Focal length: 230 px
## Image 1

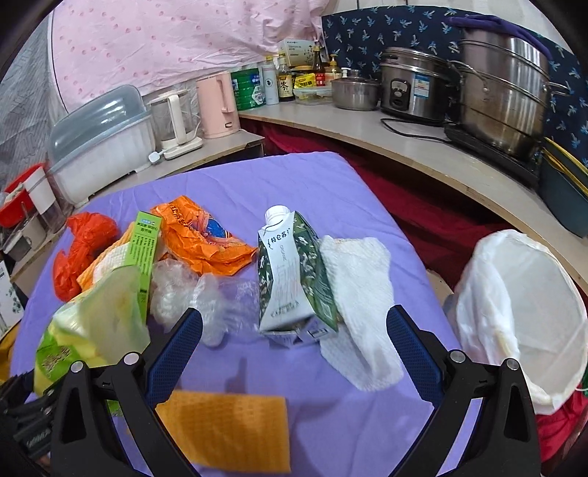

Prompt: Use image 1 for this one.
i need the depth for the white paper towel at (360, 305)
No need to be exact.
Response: The white paper towel at (360, 305) sits about 0.18 m away.

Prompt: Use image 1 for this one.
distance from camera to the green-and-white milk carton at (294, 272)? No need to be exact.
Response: Somewhere near 0.18 m.

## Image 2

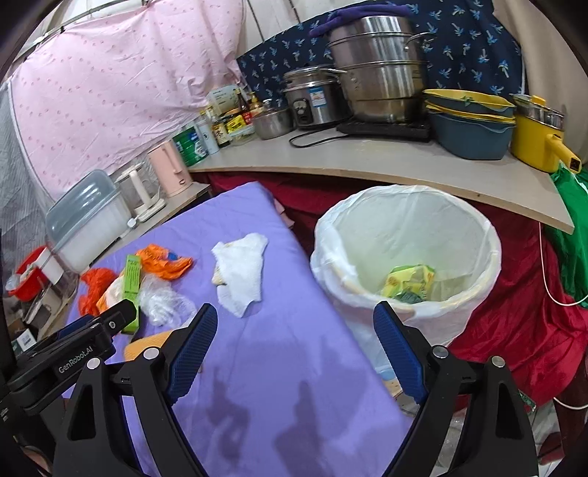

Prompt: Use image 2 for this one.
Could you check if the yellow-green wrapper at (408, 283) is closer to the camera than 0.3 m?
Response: No

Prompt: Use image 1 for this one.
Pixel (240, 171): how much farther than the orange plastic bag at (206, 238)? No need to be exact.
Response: 0.16 m.

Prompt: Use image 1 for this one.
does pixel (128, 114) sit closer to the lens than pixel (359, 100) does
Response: Yes

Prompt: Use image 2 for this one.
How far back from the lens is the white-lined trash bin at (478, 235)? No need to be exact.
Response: The depth is 0.25 m.

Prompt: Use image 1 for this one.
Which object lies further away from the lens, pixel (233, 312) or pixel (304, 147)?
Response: Pixel (304, 147), it's more distant.

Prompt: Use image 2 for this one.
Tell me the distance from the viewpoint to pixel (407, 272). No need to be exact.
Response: About 0.40 m.

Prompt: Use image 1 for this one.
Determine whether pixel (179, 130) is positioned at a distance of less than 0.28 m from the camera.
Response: No

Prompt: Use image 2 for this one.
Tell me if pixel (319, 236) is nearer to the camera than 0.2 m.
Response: No

